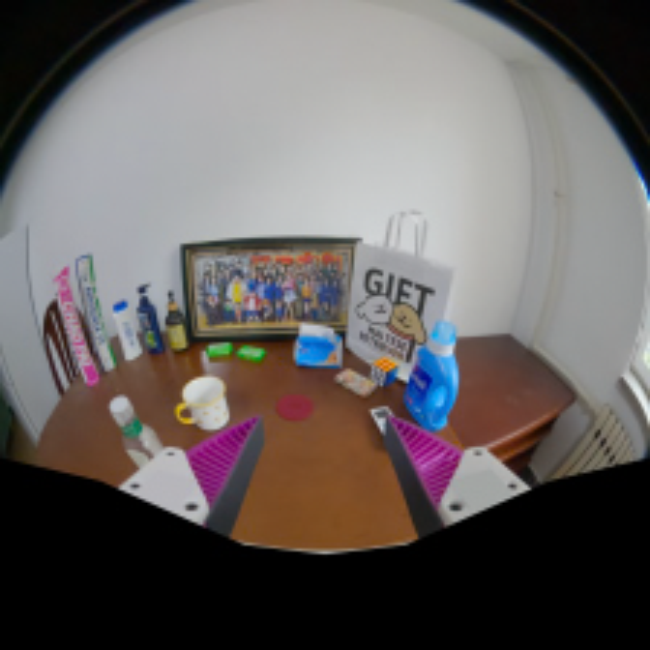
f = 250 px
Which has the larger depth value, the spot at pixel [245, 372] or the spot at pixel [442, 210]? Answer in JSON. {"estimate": "spot at pixel [442, 210]"}
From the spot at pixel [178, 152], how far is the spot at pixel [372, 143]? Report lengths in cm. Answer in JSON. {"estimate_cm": 68.8}
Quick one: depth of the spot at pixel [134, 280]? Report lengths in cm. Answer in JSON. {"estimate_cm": 75.4}
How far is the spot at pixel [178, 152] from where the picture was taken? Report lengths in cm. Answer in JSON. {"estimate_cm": 60.1}
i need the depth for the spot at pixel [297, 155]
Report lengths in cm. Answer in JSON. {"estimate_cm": 70.6}
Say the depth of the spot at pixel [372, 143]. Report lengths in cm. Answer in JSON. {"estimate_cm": 71.9}
